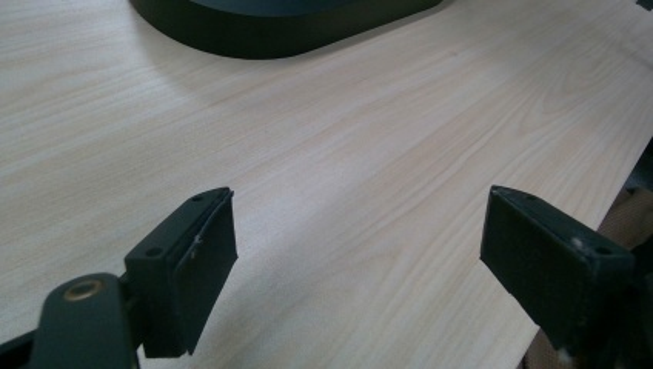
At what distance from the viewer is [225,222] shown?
0.299 ft

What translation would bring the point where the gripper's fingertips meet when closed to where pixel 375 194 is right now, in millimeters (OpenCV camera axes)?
(16, -2, 61)

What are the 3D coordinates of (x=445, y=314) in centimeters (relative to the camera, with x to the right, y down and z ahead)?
(5.4, 5.8, 15.0)

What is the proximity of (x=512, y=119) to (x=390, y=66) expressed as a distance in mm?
94

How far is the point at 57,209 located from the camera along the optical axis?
0.440 ft

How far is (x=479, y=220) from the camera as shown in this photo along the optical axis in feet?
0.598

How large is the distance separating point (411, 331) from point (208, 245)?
4.02 inches

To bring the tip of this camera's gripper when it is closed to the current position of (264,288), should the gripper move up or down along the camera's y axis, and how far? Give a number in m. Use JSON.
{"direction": "down", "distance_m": 0.035}

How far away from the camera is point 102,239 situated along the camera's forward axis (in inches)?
5.23

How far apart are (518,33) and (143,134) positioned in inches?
12.76

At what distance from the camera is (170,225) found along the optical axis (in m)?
0.076

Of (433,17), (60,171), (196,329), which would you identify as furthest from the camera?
(433,17)

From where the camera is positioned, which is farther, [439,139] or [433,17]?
[433,17]

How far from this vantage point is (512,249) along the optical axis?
0.083 m

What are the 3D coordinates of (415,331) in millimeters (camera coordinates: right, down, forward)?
(38, 63, 143)

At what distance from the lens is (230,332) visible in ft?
0.414

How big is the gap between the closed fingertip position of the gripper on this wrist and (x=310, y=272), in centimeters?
4.7

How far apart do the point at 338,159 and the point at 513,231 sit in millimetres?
109

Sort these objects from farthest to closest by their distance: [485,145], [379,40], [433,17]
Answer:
[433,17] → [379,40] → [485,145]

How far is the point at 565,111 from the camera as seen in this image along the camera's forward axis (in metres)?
0.259

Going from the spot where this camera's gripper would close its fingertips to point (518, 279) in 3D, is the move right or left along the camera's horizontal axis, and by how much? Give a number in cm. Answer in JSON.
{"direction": "right", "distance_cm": 3.8}

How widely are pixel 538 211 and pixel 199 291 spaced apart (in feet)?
0.268

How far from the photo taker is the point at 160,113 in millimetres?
169

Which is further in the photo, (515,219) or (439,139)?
(439,139)

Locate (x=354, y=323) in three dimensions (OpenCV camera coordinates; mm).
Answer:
(12, 58, 139)

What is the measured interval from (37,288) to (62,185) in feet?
0.141

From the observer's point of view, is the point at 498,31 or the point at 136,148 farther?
the point at 498,31
